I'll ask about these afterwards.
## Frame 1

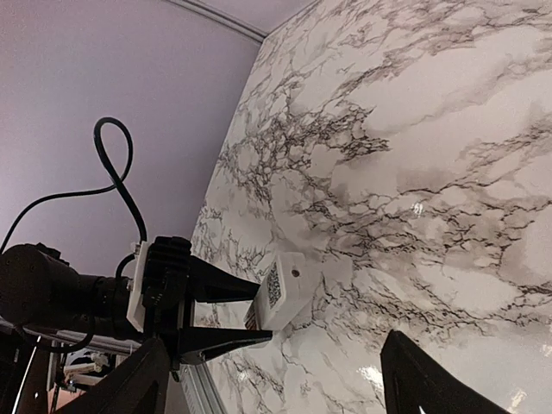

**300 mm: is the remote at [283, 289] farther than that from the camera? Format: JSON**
{"result": false}

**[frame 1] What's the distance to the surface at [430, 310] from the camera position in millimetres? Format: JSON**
{"result_mm": 170}

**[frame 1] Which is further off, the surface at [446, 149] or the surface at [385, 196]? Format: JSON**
{"result": "surface at [385, 196]"}

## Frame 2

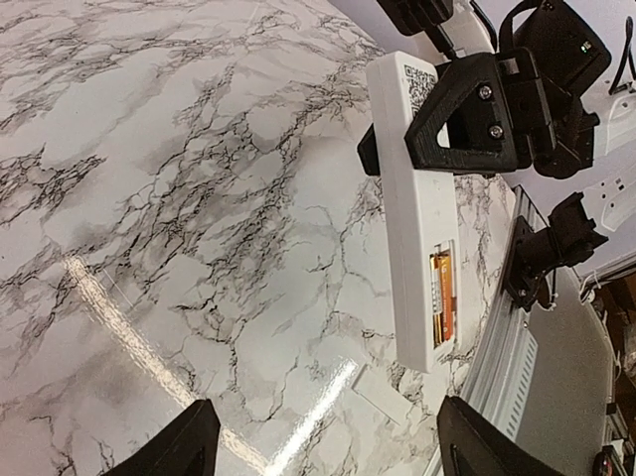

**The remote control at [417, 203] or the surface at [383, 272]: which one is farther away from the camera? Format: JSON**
{"result": "surface at [383, 272]"}

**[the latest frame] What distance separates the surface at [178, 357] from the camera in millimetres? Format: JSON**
{"result_mm": 198}

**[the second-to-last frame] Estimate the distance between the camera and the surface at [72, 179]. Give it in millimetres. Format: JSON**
{"result_mm": 643}

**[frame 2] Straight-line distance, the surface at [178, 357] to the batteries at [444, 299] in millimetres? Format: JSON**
{"result_mm": 167}

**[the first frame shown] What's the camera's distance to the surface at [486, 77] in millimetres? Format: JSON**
{"result_mm": 168}

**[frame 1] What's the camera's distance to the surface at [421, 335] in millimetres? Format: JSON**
{"result_mm": 169}

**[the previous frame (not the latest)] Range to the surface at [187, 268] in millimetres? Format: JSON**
{"result_mm": 165}

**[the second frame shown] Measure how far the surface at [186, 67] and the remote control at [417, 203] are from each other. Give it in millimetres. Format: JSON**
{"result_mm": 305}

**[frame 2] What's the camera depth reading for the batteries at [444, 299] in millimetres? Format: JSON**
{"result_mm": 151}

